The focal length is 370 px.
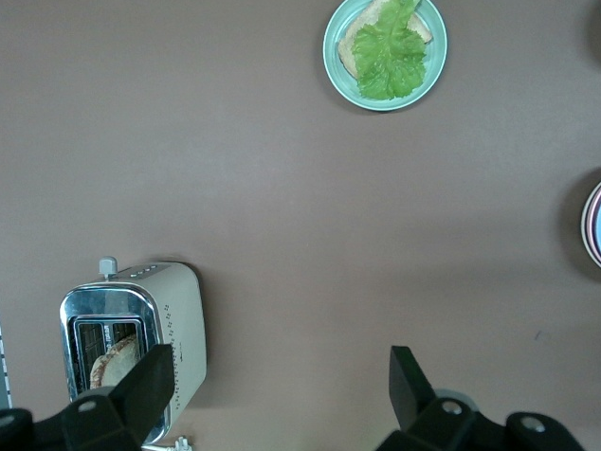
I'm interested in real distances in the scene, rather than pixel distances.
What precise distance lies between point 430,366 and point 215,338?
0.40 metres

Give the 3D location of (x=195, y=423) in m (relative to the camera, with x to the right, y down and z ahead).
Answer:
(-0.206, 0.391, 0.715)

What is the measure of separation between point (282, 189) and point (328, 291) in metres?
0.20

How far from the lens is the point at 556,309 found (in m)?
0.63

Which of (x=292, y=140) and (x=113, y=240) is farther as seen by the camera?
(x=113, y=240)

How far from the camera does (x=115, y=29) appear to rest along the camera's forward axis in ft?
2.15

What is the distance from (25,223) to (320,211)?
0.57m

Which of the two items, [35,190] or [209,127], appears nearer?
[209,127]

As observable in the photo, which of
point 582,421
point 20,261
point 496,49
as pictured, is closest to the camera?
point 496,49

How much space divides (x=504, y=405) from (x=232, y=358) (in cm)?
50.6

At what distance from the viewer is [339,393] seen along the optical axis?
68.0 centimetres

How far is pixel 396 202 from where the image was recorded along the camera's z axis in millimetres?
635

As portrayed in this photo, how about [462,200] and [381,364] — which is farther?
[381,364]

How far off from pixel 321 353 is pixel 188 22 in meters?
0.64

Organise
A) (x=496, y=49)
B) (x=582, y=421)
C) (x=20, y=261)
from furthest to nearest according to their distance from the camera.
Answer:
(x=20, y=261), (x=582, y=421), (x=496, y=49)

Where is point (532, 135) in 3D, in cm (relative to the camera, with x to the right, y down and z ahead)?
(38.6, -14.9, 60.4)

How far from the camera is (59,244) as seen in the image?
2.310ft

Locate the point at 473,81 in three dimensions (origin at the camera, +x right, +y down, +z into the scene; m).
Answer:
(0.287, -0.238, 0.604)

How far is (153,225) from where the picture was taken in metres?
0.68

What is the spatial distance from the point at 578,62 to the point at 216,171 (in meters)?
0.63

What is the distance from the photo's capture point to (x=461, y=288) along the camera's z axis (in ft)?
2.10

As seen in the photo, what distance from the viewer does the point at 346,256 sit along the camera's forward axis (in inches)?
25.69

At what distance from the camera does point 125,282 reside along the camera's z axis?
520mm
